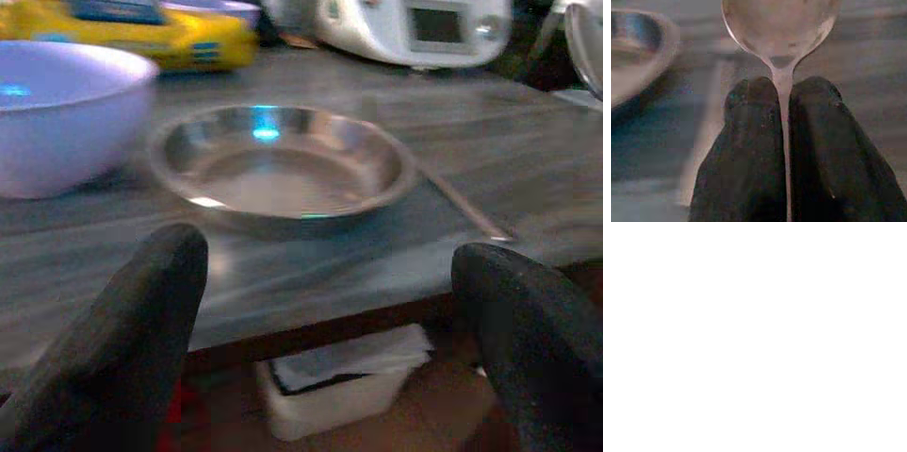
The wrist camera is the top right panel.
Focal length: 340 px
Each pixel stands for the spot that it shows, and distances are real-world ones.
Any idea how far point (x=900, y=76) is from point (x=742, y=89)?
6.3 inches

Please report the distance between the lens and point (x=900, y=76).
8.7 inches

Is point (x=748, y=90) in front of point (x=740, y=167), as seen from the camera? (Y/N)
N

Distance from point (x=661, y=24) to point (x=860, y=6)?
6.9 inches

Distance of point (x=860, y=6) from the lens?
12.0 inches

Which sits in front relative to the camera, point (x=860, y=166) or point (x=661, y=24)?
point (x=860, y=166)

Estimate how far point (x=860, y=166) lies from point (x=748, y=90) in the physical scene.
1.4 inches

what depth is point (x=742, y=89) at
3.7 inches

